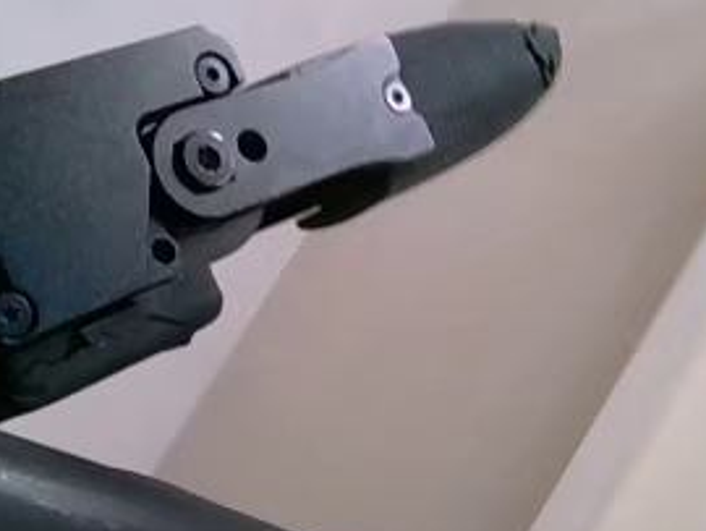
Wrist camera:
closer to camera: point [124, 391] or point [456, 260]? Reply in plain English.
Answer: point [124, 391]
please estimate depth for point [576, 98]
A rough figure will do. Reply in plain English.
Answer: Depth: 77 centimetres.
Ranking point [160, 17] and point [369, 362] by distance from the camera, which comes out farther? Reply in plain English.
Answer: My answer is point [369, 362].
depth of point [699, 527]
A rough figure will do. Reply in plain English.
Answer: 73 centimetres.
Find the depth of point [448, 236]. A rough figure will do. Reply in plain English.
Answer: Around 74 centimetres.
